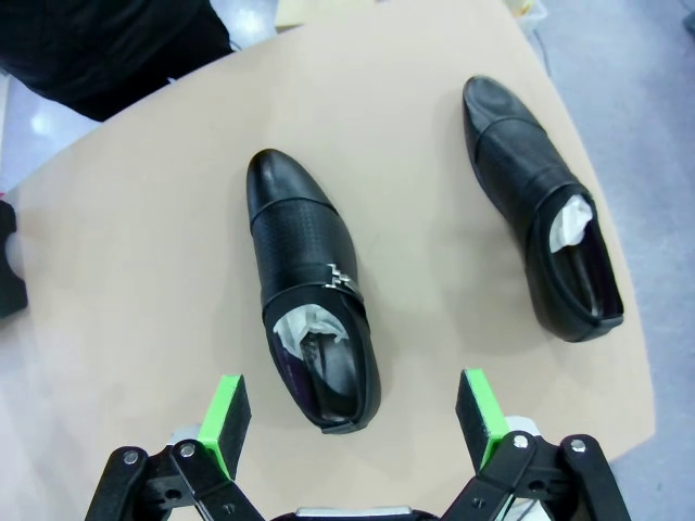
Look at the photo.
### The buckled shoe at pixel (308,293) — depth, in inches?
11.6 inches

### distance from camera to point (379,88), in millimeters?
393 millimeters

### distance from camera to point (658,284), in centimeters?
116.7 centimeters

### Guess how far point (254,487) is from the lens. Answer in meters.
0.380 meters

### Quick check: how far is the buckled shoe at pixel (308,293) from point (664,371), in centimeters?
156.2 centimeters

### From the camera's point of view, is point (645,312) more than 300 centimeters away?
no

